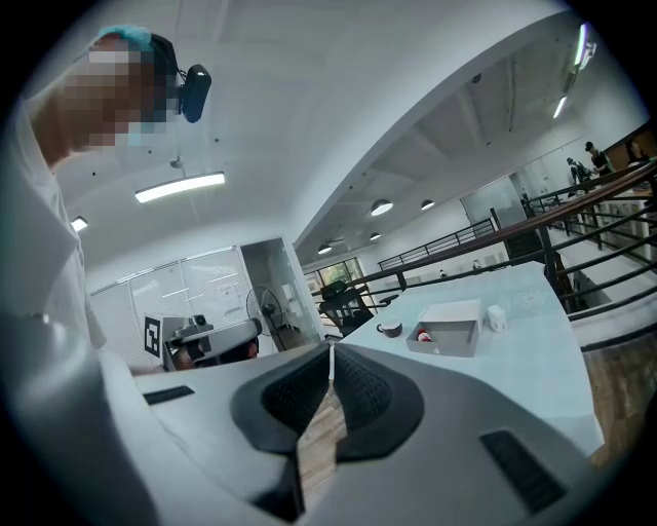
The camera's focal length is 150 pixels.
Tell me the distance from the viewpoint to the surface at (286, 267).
3.37 meters
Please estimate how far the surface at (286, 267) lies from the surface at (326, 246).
2.42 meters
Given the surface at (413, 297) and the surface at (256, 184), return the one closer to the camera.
The surface at (413, 297)
